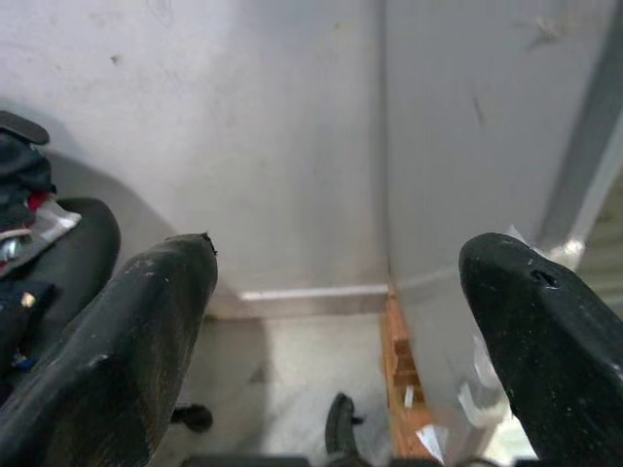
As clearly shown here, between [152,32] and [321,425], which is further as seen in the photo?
[321,425]

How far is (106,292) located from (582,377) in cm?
7.9

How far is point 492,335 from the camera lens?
8.9 centimetres

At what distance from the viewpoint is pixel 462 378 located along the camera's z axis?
386 mm

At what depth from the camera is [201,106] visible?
2.178ft

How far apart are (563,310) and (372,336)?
35.92 inches

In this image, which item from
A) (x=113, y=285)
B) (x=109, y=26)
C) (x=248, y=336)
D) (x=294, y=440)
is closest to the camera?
(x=113, y=285)

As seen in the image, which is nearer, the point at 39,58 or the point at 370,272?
the point at 39,58

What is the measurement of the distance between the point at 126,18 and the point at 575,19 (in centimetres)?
61.2

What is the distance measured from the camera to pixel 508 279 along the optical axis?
0.081m

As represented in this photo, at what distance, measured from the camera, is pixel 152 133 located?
700mm

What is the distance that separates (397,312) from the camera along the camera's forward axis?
791 mm

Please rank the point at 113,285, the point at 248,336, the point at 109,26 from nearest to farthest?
1. the point at 113,285
2. the point at 109,26
3. the point at 248,336

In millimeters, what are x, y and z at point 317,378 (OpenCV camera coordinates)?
(4, 327, 890)

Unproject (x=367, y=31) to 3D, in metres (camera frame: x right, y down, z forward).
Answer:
(0.075, -0.293, 0.572)

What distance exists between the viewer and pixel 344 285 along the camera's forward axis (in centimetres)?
94.2

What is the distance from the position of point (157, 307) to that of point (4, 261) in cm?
62.3

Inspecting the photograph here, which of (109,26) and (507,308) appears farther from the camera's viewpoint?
(109,26)

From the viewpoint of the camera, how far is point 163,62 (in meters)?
0.619

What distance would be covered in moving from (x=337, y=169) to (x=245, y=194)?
0.187m

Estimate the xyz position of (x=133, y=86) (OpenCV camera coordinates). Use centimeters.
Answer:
(-29.9, -24.2, 64.5)

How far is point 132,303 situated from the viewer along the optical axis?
65mm

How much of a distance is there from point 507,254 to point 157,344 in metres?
0.072
